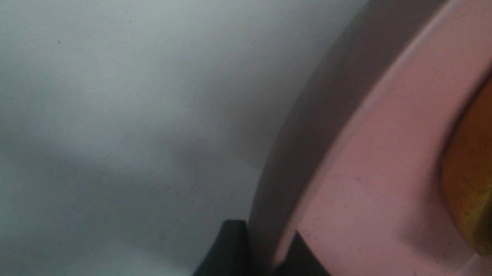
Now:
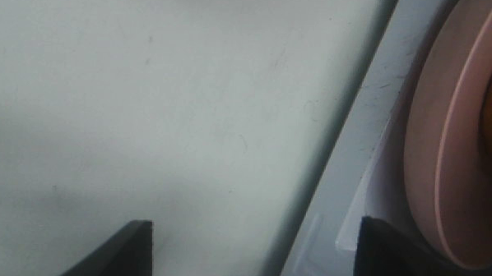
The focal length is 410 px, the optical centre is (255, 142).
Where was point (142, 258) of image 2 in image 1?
on the gripper
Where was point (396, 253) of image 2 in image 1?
on the gripper
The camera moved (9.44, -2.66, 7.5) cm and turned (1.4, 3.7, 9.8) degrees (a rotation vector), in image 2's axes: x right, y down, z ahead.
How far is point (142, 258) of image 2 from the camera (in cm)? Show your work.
Same point in image 1: it moves with the camera, so can't triangulate
Depth ≈ 10.8 cm
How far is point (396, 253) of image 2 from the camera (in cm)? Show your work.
Same point in image 1: it moves with the camera, so can't triangulate
Depth ≈ 9.5 cm
